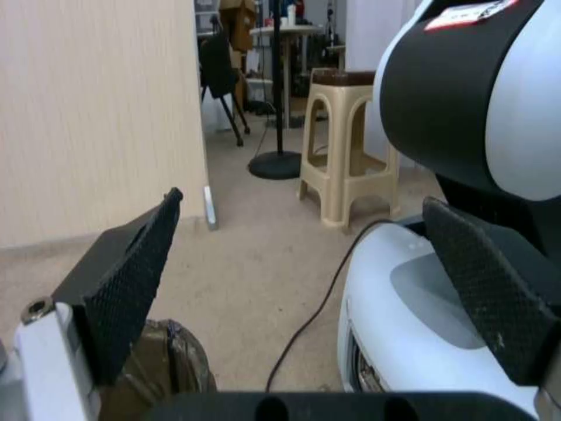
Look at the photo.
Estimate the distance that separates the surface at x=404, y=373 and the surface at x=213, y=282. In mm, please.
637 millimetres.
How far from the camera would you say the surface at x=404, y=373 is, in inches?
14.5 inches.
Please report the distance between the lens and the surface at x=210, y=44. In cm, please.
213.1 centimetres.
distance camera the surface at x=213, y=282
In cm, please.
88.7 centimetres.
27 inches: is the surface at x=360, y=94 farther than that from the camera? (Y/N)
Y.
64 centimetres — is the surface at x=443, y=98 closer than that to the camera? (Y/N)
Y.
